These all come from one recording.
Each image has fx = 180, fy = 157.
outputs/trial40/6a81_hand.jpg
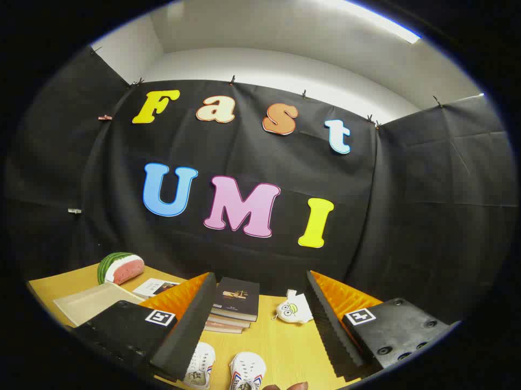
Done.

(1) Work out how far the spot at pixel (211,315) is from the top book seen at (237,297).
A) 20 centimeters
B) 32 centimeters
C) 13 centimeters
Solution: C
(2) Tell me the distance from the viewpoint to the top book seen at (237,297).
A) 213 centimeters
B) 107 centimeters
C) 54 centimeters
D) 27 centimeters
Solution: C
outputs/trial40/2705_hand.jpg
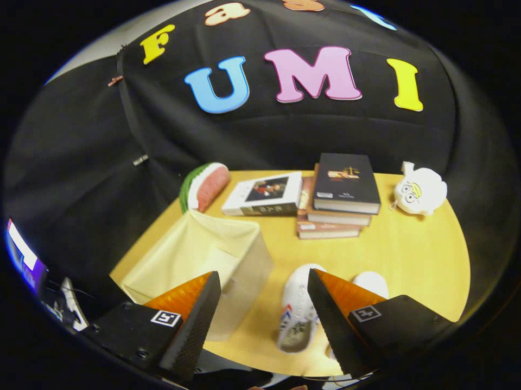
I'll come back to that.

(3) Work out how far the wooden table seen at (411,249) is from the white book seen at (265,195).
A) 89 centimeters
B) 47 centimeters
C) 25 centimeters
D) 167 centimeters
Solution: B
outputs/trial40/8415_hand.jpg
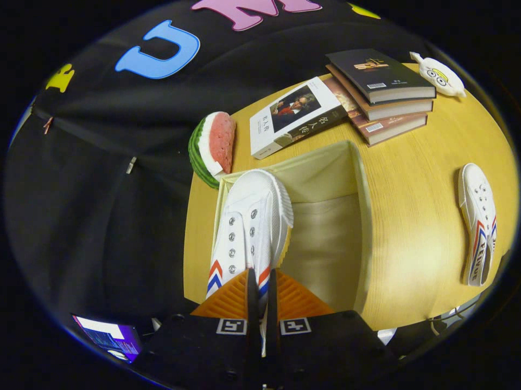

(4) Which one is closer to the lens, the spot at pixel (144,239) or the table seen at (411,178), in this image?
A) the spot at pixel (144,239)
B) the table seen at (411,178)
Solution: B
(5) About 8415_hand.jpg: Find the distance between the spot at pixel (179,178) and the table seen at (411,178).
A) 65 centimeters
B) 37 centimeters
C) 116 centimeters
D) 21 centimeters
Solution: C
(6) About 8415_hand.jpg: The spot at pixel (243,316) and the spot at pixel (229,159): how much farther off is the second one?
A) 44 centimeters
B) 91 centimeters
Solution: A
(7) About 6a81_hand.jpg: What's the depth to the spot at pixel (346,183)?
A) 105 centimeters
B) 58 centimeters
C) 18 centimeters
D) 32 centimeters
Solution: A
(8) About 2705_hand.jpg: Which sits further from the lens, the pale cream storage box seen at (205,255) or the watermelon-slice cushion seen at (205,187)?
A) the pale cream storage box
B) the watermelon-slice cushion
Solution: B
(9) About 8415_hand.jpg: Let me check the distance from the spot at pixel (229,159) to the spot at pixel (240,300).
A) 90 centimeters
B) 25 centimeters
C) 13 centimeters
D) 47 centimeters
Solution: D
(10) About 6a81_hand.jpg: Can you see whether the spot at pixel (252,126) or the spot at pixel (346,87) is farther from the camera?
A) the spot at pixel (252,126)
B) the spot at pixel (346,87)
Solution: B
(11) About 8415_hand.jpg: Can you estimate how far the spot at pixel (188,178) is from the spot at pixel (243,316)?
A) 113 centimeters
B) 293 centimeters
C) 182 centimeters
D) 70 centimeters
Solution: A
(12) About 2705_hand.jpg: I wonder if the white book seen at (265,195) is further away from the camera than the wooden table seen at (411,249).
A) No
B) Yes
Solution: B
